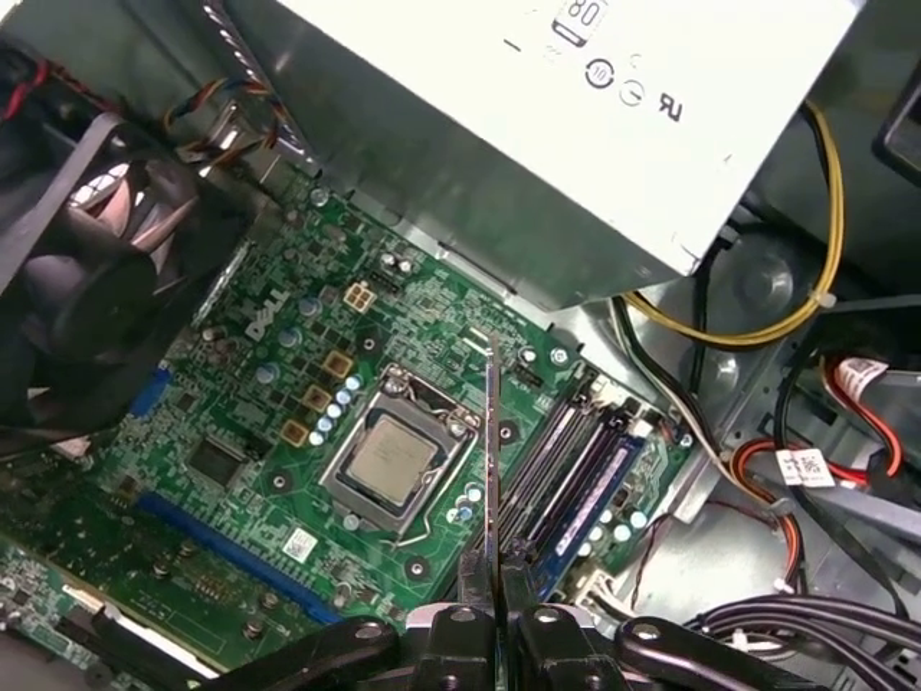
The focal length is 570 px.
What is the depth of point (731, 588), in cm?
28.8
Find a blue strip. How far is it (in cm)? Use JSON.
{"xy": [151, 503], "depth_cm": 25.0}
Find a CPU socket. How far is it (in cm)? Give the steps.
Location: (410, 438)
Edge pixels: (361, 517), (440, 392)
Size in the image = √((440 − 361)² + (517 − 392)²) = 148 px
True size ≈ 6.7 cm
Distance from the camera = focal length × true size / size in the image = 570 × 6.7 / 148 = 25.8 cm
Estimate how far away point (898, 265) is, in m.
0.245
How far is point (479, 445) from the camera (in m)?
0.266
